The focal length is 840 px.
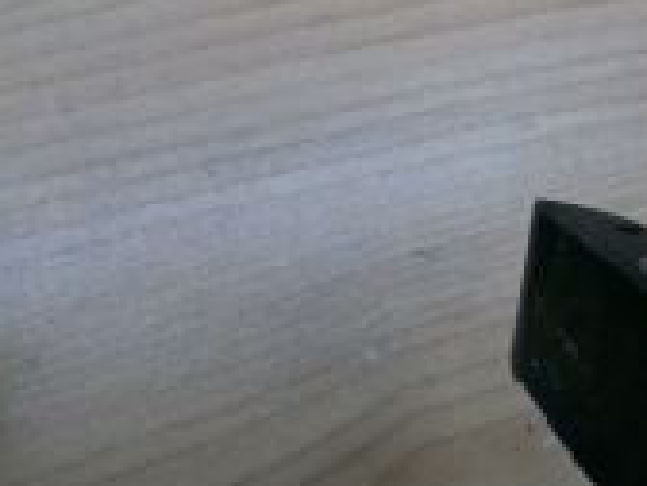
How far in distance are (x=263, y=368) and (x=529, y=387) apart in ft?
0.12

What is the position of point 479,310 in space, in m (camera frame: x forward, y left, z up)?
(0.132, -0.022, -0.010)

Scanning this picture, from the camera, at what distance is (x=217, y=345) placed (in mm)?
118

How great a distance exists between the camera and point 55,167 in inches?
4.76

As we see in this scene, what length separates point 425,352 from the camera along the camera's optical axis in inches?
4.98

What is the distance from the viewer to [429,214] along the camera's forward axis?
0.449ft

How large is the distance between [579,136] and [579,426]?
0.226 ft

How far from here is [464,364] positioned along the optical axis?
12.8 cm

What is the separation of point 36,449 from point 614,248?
0.236 ft

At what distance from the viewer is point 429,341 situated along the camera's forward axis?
128mm

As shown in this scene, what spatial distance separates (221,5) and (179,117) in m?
0.02

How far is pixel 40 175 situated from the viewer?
120 millimetres

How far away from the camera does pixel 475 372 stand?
12.8cm

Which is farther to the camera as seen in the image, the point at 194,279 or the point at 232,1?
the point at 232,1

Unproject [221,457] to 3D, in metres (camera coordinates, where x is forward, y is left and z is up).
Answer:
(0.112, 0.014, -0.028)

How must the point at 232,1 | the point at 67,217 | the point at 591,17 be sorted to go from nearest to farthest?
the point at 67,217 < the point at 232,1 < the point at 591,17

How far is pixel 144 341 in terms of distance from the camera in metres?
0.12

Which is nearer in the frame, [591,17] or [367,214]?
[367,214]

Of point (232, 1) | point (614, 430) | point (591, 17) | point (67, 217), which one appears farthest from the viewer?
point (591, 17)

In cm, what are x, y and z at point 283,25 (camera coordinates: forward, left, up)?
(14.4, 0.7, 3.8)

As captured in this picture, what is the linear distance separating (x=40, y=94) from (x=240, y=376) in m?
0.05

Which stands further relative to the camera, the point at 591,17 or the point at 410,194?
the point at 591,17
